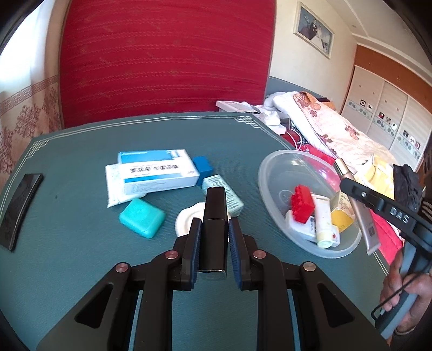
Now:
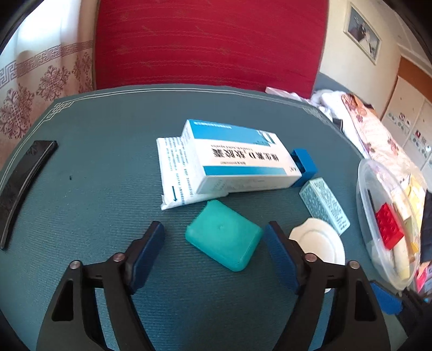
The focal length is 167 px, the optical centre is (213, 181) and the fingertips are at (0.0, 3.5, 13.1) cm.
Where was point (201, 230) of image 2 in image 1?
[126, 215]
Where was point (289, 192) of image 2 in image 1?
[194, 188]
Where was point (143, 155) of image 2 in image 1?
[101, 175]
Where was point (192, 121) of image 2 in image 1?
[122, 153]
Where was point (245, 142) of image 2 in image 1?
[154, 160]
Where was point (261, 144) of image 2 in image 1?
[167, 159]
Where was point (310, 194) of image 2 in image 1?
[205, 187]
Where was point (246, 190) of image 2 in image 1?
[158, 190]
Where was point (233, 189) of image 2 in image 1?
[146, 190]
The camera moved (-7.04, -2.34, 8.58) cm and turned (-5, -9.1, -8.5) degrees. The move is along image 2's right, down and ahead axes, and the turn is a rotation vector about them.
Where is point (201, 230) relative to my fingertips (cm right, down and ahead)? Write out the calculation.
Match in image 1: (126, 215)
Lens distortion: too large to triangulate
Estimated depth ≈ 11.2 cm
Right of the camera = (x − centre x) × depth ÷ focal length = (201 − 213) × 11.2 ÷ 167 = -0.8 cm
Down from the camera = (y − centre y) × depth ÷ focal length = (230 − 181) × 11.2 ÷ 167 = 3.3 cm
From the fingertips = (right, down, depth) − fingertips = (-0.8, 3.3, 11.2) − (0.0, 3.5, 13.1) = (-0.8, -0.2, -1.9) cm
Between the fingers? yes
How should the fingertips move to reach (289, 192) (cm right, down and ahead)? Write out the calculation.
Match in image 1: (194, 188)
Lens distortion: too large to triangulate
Estimated depth ≈ 16.6 cm
Right of the camera ≈ 8.2 cm
Down from the camera ≈ 1.3 cm
From the fingertips = (right, down, depth) − fingertips = (8.2, 1.3, 16.6) − (0.0, 3.5, 13.1) = (8.2, -2.2, 3.5) cm
Between the fingers? no
